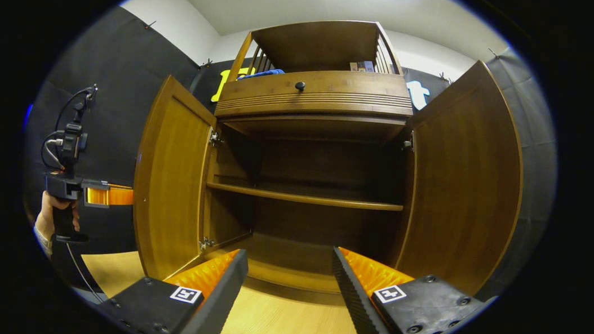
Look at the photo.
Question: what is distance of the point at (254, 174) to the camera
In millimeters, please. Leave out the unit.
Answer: 751

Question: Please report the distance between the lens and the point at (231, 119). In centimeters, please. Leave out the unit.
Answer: 50

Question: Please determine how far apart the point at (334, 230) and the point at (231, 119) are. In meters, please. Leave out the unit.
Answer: 0.62

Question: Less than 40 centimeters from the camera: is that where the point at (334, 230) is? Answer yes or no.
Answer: no

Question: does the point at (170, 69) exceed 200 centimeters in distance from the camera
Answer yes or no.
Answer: no

